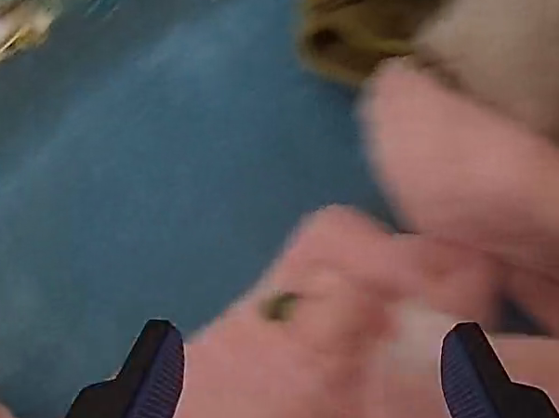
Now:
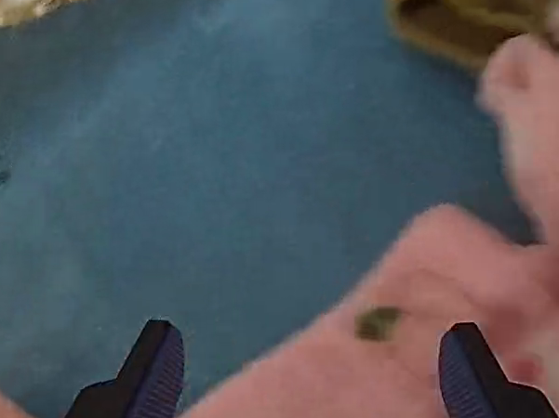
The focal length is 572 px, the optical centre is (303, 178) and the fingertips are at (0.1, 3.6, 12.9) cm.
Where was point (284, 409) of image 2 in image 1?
[203, 384]
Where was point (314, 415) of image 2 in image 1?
[229, 388]
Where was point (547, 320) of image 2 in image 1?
[425, 295]
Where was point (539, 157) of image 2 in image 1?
[415, 159]
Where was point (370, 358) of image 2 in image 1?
[275, 335]
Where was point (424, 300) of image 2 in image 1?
[320, 285]
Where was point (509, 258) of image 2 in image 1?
[391, 246]
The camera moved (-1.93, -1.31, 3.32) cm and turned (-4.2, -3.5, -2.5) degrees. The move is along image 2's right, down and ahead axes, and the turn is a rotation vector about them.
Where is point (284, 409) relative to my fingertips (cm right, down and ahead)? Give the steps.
In image 1: (203, 384)
Lens distortion: large, but it has little effect on this depth
Corrected for the turn = (203, 384) rotated by (4.2, 3.5, 2.5) degrees = (233, 333)
Disparity in y = 333 - 409 = -76 px
Pixels from centre = 333 - 178 = 155 px
Depth = (focal length * move down - pixels from centre * move ahead) / disparity = (572 * (-1.31) - 155 * 3.32) / (-76) = (-749.32 - 514.6) / (-76) = -1263.92 / (-76) = 16.6 cm
Right of the camera ≈ -0.6 cm
Down from the camera ≈ 7.1 cm
Offset = (right, down, depth) - fingertips = (-0.6, 7.1, 16.6) - (0.1, 3.6, 12.9) = (-0.7, 3.5, 3.7) cm
If I closed now, would that point be between the fingertips? no
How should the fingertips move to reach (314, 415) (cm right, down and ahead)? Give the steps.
In image 1: (229, 388)
Lens distortion: large, but it has little effect on this depth
Corrected for the turn = (229, 388) rotated by (4.2, 3.5, 2.5) degrees = (258, 338)
Disparity in y = 338 - 415 = -77 px
Pixels from centre = 338 - 178 = 160 px
Depth = (focal length * move down - pixels from centre * move ahead) / disparity = (572 * (-1.31) - 160 * 3.32) / (-77) = (-749.32 - 531.2) / (-77) = -1280.52 / (-77) = 16.6 cm
Right of the camera ≈ 0.4 cm
Down from the camera ≈ 7.3 cm
Offset = (right, down, depth) - fingertips = (0.4, 7.3, 16.6) - (0.1, 3.6, 12.9) = (0.3, 3.7, 3.7) cm
If I closed now, would that point be between the fingertips? no
